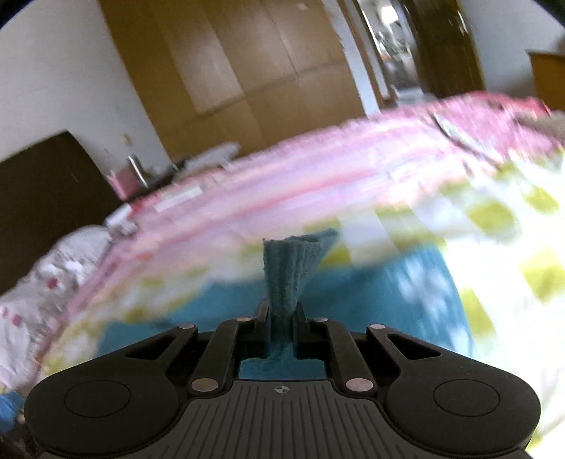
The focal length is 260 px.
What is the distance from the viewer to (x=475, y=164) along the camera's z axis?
0.369 m

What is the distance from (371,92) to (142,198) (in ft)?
6.992

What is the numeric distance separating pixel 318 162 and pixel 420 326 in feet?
1.885

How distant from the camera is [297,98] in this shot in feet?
6.006

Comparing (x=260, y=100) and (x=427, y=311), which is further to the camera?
(x=260, y=100)

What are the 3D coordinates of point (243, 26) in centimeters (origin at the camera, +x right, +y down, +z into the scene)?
(-29.5, -165.9, 148.3)

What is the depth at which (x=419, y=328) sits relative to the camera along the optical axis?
0.170 m

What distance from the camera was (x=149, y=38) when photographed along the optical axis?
1485 millimetres

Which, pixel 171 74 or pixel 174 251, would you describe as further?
pixel 171 74

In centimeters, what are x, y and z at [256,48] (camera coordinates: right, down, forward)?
(-19.6, -149.0, 159.9)

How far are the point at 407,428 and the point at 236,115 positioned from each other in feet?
7.201

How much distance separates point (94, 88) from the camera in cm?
128.8

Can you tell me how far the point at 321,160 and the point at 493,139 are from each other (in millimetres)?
460

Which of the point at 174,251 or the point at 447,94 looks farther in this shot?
the point at 447,94

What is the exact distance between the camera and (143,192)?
127.6 cm

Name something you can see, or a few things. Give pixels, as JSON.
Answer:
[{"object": "blue garment", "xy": [287, 268]}]

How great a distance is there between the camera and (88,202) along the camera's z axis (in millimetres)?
1055

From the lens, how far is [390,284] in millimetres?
215
